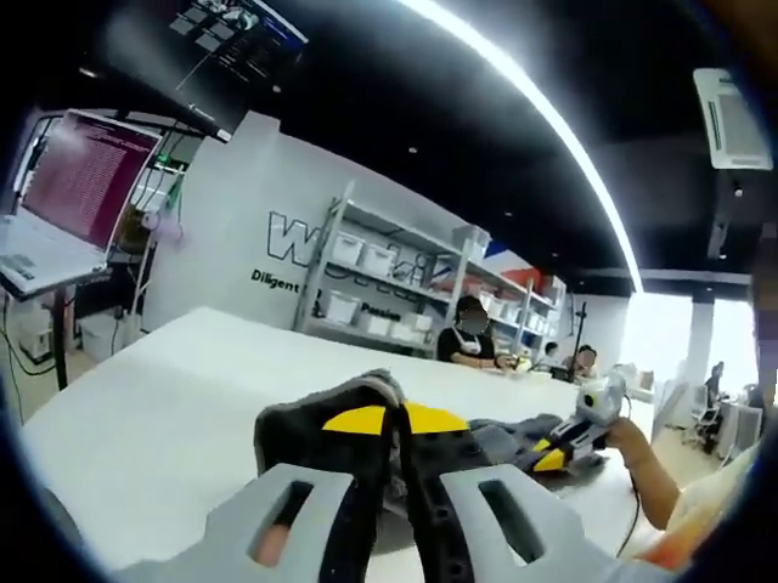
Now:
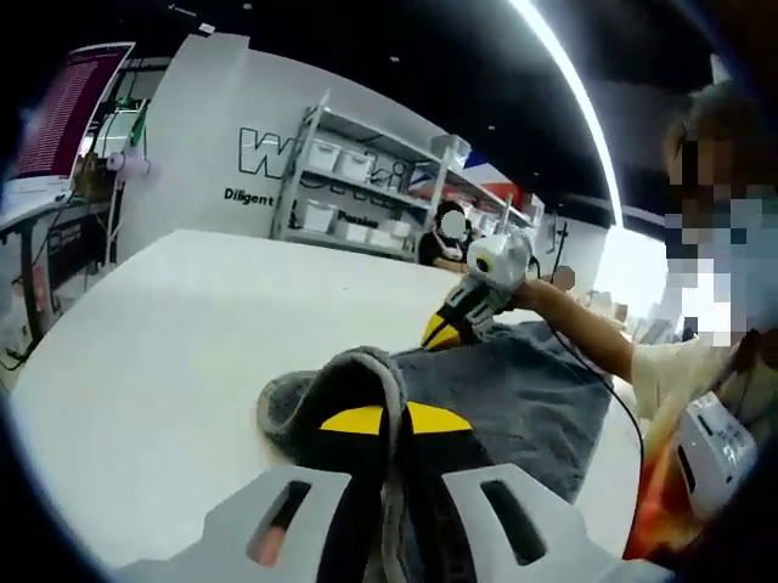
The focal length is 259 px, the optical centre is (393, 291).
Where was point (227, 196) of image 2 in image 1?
[255, 277]
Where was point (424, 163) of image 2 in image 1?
[446, 255]
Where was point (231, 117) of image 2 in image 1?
[261, 200]
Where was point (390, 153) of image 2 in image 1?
[413, 246]
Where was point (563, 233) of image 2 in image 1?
[582, 314]
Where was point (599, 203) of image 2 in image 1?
[618, 273]
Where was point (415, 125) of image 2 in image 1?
[436, 217]
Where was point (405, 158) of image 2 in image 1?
[427, 251]
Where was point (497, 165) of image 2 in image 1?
[517, 251]
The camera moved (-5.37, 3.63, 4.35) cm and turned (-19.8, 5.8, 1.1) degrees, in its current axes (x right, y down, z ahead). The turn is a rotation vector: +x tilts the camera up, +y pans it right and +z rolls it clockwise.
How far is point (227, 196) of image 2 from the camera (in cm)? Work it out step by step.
Match in image 1: (255, 277)
Lens distortion: too large to triangulate
Depth by eye ≈ 202.3 cm
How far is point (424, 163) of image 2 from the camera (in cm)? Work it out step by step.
Match in image 1: (446, 255)
Lens distortion: too large to triangulate
Depth by eye ≈ 285.8 cm
